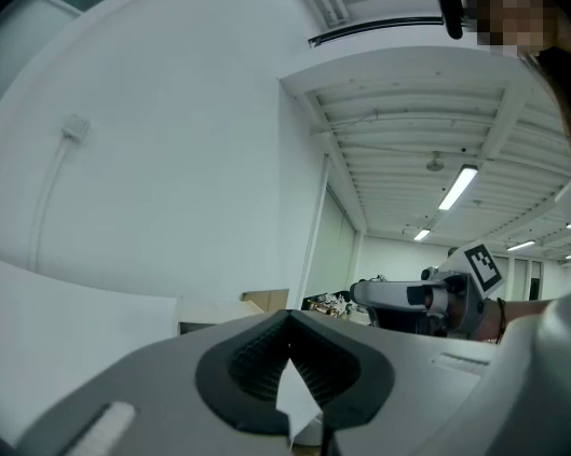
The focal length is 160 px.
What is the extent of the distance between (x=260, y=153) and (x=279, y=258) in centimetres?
83.2

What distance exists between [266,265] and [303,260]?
2.100 feet

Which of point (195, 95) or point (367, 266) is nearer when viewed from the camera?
point (195, 95)

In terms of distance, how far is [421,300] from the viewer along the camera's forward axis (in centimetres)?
13.5

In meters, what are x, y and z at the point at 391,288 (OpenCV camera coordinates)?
(0.114, 0.065, 0.151)

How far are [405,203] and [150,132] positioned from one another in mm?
3910

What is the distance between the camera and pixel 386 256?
179.23 inches

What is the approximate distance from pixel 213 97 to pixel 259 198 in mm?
677

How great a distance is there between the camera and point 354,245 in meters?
4.84

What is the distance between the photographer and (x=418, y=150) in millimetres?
1595

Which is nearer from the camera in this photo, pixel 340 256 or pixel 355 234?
pixel 340 256

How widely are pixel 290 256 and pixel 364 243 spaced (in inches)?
171.11

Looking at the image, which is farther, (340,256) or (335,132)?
(340,256)

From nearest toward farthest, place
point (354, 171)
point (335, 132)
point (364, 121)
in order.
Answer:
point (364, 121), point (335, 132), point (354, 171)

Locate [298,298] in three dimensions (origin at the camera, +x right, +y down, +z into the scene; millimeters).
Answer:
(140, 768, 1688)

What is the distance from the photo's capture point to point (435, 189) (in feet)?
7.00

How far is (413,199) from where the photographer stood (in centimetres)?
271.2

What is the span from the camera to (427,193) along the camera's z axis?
2.33 metres

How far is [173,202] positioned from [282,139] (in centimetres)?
97.8

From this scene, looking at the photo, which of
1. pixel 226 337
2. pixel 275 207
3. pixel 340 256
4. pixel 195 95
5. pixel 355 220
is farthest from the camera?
pixel 355 220

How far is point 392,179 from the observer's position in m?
2.37

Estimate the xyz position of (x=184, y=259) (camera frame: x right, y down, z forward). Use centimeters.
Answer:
(-48.2, 14.8, 69.6)

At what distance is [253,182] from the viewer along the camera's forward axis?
3.389 ft
